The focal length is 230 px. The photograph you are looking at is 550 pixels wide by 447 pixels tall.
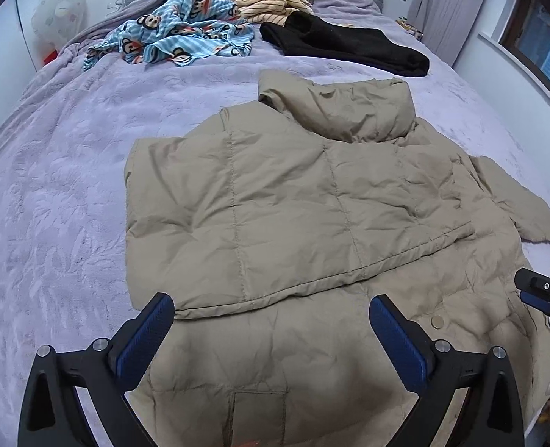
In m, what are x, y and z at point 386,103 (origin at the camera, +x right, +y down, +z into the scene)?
(0.152, -0.164, 0.264)

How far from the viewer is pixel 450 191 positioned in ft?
0.777

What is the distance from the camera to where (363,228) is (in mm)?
195

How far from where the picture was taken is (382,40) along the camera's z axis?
1.683 feet

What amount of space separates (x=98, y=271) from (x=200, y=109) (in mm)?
245

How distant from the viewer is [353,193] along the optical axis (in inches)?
8.44

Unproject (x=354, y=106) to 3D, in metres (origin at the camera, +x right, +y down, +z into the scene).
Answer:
(0.101, -0.148, 0.260)

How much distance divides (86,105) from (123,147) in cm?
22.1

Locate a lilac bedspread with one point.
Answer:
(48, 204)

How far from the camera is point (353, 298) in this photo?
177mm

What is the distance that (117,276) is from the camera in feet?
0.575

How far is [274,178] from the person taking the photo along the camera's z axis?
203 mm

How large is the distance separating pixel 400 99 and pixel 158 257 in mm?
350

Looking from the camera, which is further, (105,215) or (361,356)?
(105,215)

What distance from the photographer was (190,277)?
5.96 inches

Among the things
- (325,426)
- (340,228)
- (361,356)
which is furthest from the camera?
(340,228)

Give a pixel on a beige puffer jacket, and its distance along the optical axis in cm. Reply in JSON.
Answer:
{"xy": [306, 211], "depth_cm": 19.4}

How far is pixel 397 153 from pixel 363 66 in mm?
323

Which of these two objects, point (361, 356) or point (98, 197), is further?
point (98, 197)
